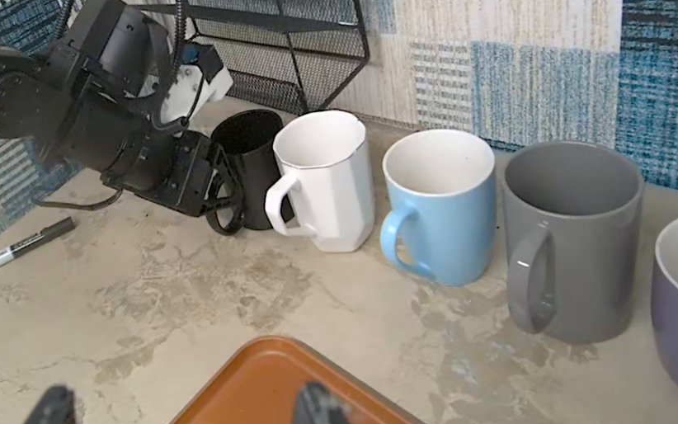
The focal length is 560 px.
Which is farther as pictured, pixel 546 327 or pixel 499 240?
pixel 499 240

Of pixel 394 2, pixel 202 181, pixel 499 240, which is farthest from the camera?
pixel 394 2

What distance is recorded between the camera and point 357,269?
0.56 m

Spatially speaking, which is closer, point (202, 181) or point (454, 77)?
point (202, 181)

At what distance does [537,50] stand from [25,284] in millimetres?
601

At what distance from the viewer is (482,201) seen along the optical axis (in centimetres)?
47.6

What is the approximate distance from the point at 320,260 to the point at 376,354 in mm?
112

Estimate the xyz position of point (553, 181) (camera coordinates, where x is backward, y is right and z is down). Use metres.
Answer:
(-0.477, 0.151, -0.027)

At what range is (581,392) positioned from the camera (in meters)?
0.46

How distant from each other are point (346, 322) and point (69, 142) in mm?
275

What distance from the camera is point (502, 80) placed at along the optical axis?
2.097 feet

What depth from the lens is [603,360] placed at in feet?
1.56

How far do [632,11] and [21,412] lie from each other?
0.63 metres

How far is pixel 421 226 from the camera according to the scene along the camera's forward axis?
0.48 m

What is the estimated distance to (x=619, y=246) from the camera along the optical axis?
1.411 ft

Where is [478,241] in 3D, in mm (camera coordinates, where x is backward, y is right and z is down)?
(-505, 104, 16)

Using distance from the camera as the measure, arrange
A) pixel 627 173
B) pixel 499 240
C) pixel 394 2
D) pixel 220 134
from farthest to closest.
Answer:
pixel 394 2 > pixel 220 134 > pixel 499 240 > pixel 627 173

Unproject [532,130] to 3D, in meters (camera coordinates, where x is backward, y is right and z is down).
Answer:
(-0.658, 0.193, -0.087)

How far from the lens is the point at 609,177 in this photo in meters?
0.46

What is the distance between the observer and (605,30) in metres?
0.56

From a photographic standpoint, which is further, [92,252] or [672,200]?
[92,252]

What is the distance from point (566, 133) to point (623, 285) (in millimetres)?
220

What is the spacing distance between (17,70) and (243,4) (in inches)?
18.42
